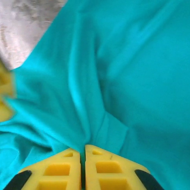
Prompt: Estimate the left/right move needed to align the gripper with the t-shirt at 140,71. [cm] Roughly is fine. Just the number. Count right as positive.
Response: 6

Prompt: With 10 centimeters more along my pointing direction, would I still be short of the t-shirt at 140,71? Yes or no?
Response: no

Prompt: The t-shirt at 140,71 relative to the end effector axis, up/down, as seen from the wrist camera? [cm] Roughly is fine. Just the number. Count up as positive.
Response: 3

